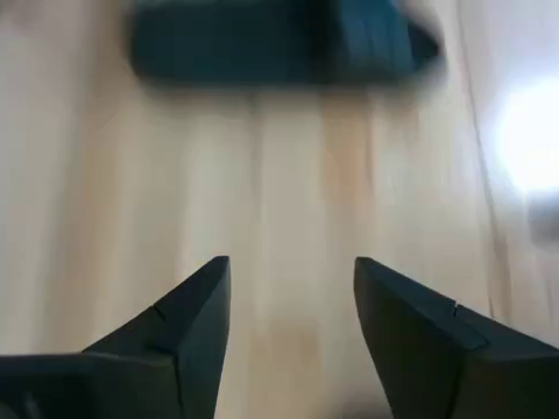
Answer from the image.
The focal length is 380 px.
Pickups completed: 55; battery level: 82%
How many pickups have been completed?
55 pickups

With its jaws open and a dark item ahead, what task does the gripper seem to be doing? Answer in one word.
Grasping

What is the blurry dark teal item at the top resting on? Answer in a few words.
A light wooden surface

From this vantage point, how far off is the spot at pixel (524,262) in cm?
Approx. 29 cm

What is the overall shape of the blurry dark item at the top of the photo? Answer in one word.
Oblong

